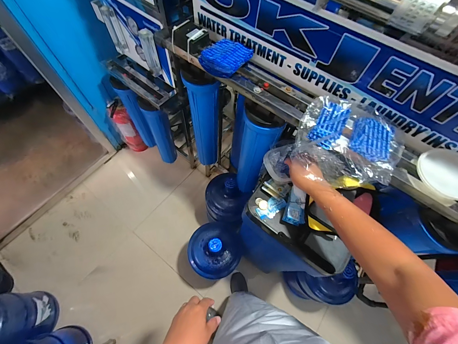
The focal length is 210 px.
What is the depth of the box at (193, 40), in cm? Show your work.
Edges: (174, 26), (207, 46)
Real span: about 10.6 cm
Span in pixels = sqrt((207 - 174)^2 + (46 - 26)^2) = 39 px
Depth = focal length * real span / span in pixels = 210 * 10.6 / 39 = 57.1 cm
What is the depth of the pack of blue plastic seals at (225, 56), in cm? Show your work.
Edges: (208, 73), (241, 44)
Real span: about 11.2 cm
Span in pixels = sqrt((241 - 208)^2 + (73 - 44)^2) = 44 px
Depth = focal length * real span / span in pixels = 210 * 11.2 / 44 = 53.5 cm
